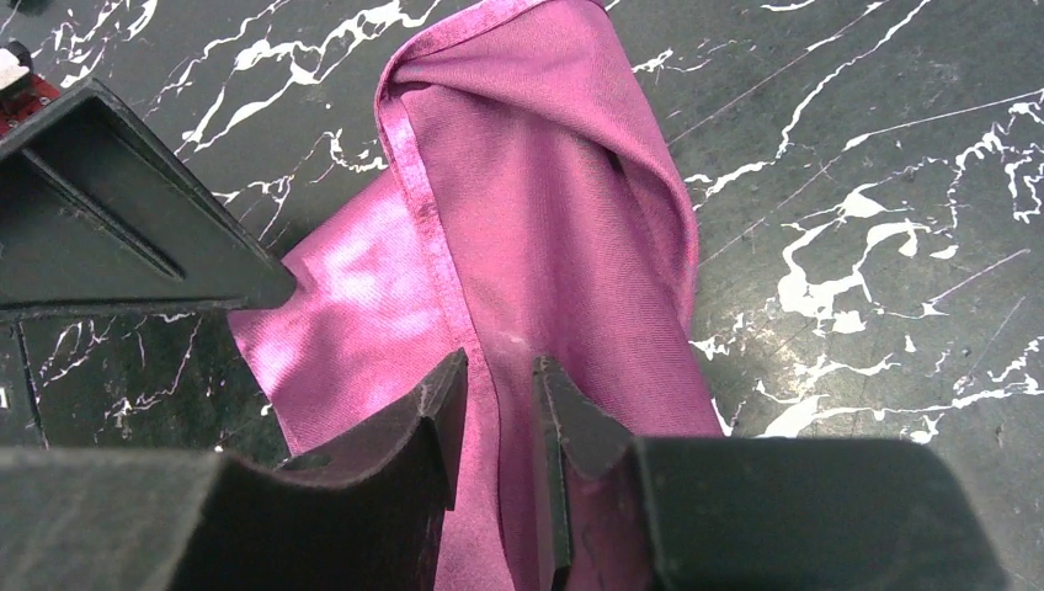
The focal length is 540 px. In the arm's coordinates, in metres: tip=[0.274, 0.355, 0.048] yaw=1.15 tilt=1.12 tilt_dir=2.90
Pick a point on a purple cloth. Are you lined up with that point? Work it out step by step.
Purple cloth: at (509, 253)
Where the gripper would land if lowered straight down: (524, 370)
Error right in the image ≈ -0.005 m
Error up in the image ≈ 0.040 m
Image right, in the arm's axes = (cos(yaw), sin(yaw)) = (cos(1.15), sin(1.15)) = (0.408, 0.913)
Image up, in the arm's axes = (-sin(yaw), cos(yaw)) = (-0.913, 0.408)
Move = error right * image right + error up * image up = -0.005 * (0.408, 0.913) + 0.040 * (-0.913, 0.408) = (-0.039, 0.012) m
Goal = tip + move = (0.274, 0.355) + (-0.039, 0.012) = (0.235, 0.367) m
Length of the move = sqrt((-0.039)^2 + 0.012^2) = 0.041 m
Lined up (within 0.02 m)? 0.041 >= 0.02, so no
